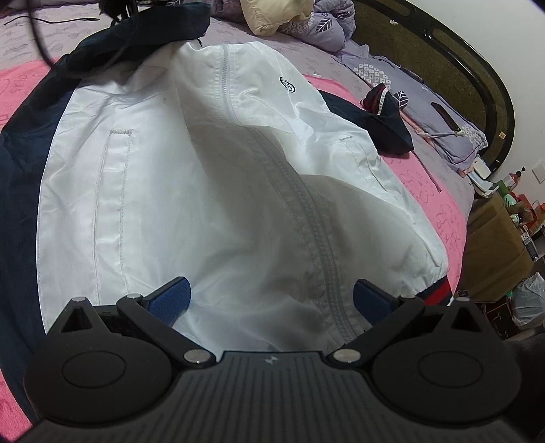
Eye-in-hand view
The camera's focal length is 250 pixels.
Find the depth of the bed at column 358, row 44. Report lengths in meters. 1.100 m
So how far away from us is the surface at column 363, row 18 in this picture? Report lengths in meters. 1.020 m
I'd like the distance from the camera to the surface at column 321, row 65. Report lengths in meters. 0.737 m
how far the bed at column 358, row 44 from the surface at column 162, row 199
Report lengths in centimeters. 148.4 cm
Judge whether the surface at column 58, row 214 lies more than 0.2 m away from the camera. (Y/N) N
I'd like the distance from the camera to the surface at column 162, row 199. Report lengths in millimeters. 150 mm
